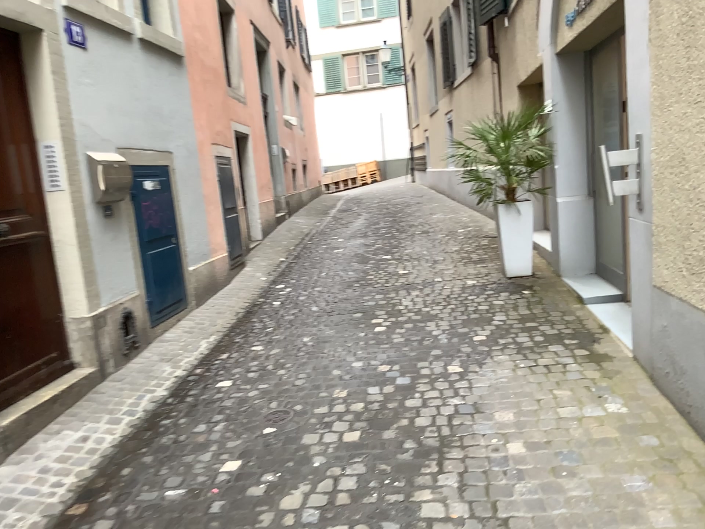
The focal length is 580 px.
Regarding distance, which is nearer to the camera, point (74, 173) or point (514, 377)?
point (514, 377)

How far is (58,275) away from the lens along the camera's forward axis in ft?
12.2

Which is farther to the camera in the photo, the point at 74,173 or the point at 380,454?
the point at 74,173

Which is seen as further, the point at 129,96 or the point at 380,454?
the point at 129,96

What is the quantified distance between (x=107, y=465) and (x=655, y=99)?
10.4 feet

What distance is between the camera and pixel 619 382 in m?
3.11

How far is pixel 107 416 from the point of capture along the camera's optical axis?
3.41 meters

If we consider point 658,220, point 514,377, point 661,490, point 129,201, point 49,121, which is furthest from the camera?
point 129,201

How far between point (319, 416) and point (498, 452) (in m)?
1.00

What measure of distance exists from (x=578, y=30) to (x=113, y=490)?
4273 mm

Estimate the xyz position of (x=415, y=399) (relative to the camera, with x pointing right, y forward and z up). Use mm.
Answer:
(382, 3213, -741)

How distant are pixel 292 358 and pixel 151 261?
1403 mm

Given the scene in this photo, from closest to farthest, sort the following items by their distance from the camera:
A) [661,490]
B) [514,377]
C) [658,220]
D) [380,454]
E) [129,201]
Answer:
[661,490] < [380,454] < [658,220] < [514,377] < [129,201]

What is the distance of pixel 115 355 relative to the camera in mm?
3994

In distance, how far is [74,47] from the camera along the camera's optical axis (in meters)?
3.86

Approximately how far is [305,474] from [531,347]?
1.79m

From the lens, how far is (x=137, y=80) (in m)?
4.49

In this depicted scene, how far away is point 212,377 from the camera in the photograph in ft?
12.7

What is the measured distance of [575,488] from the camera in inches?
90.7

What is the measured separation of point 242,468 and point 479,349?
175 centimetres

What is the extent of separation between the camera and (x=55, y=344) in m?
3.70

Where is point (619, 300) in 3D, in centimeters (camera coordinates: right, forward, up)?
(201, 430, -26)

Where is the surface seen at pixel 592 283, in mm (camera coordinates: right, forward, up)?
(2058, 4895, -159)
